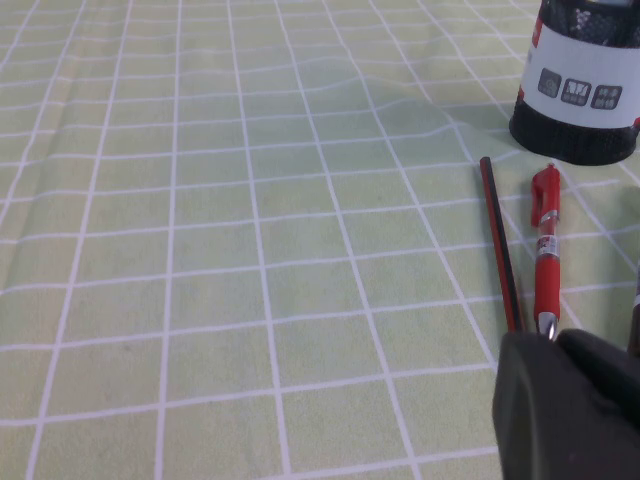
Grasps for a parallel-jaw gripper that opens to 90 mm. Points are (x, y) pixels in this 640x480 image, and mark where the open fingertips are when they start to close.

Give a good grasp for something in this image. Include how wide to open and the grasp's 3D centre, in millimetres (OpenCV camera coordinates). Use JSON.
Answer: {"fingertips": [[512, 236], [577, 246]], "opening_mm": 33, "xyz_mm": [124, -4, 328]}

